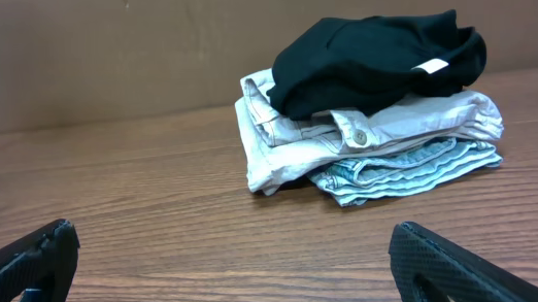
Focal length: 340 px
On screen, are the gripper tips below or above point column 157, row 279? above
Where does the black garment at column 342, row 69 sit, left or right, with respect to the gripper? right
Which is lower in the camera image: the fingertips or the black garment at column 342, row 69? the fingertips
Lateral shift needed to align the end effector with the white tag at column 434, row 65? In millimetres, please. 194 mm right
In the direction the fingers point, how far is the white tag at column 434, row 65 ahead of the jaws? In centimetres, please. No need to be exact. approx. 24 cm
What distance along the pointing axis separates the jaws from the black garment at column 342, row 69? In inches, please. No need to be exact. approx. 10 in
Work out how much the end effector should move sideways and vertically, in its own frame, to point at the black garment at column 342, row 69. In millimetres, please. 106 mm right, then 24 mm down
